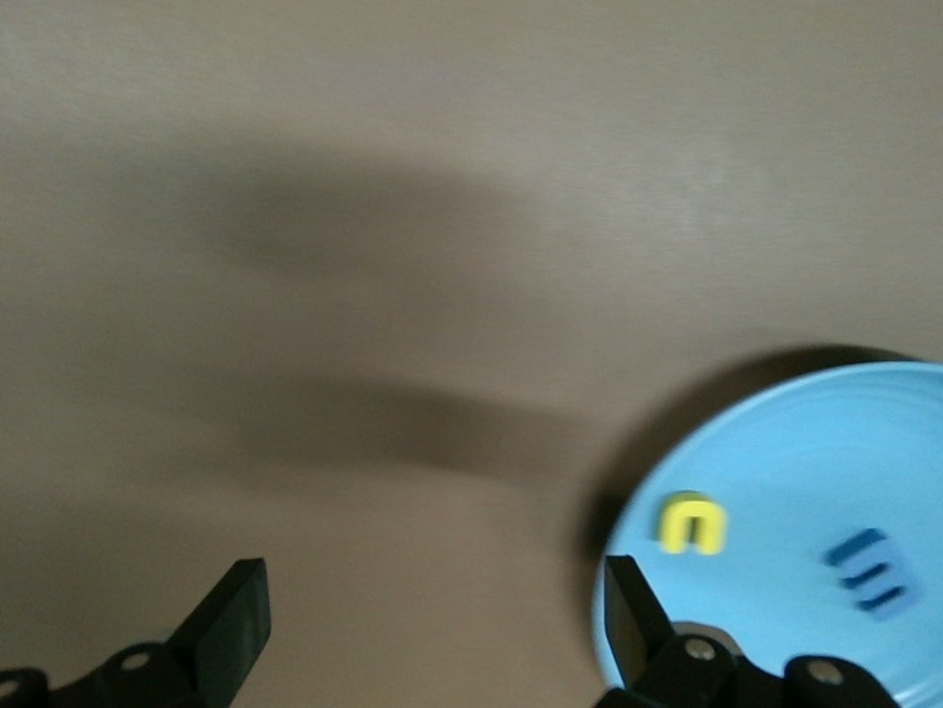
[request] Tell me the gap between the fingertips and the blue plate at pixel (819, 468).
1: 4.2 cm
2: 8.2 cm
3: 16.2 cm
4: 31.9 cm
[reply] 3
